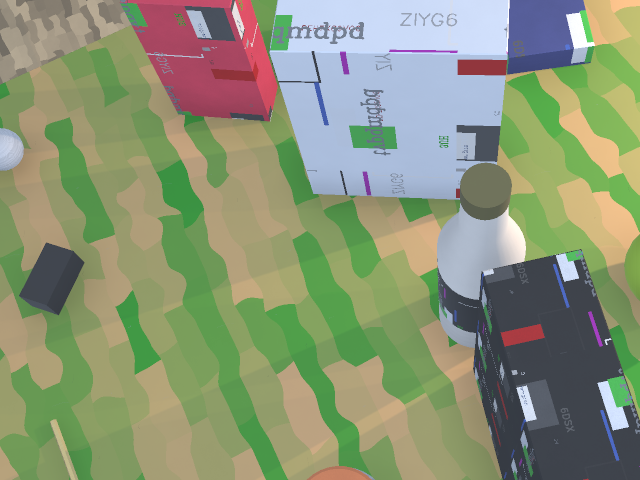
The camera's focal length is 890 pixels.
Which is nearer to the camera, would you say: the block at pixel (52,278) or the bottle at pixel (475,247)? -> bottle
Which is nearer to the camera, would you say: the point at (431,111) or the point at (529,36)? -> point at (431,111)
Which is nearer to the camera, would you say: the point at (506,128) or the point at (405,57)? -> point at (405,57)
Which is nearer to the camera, would you say: the point at (376,194) or the box at pixel (392,91)? -> box at pixel (392,91)
